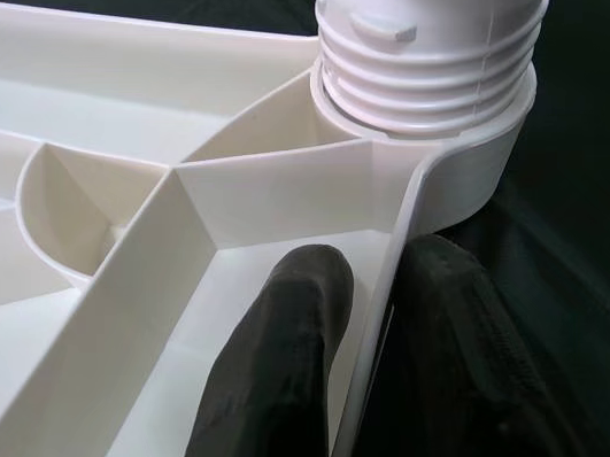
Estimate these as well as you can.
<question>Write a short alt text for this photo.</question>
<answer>A dark two-fingered gripper straddles the rim of a white plastic piece with raised walls.</answer>
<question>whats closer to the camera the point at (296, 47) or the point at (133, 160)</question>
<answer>the point at (133, 160)</answer>
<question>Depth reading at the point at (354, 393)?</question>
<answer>7.2 centimeters</answer>
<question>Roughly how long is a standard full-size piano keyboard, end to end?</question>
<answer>About 1.2 metres</answer>
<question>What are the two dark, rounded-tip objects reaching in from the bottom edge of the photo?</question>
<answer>Gripper fingers</answer>
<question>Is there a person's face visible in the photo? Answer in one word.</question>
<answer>No</answer>
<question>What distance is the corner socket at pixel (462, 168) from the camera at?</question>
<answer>11.3 centimeters</answer>
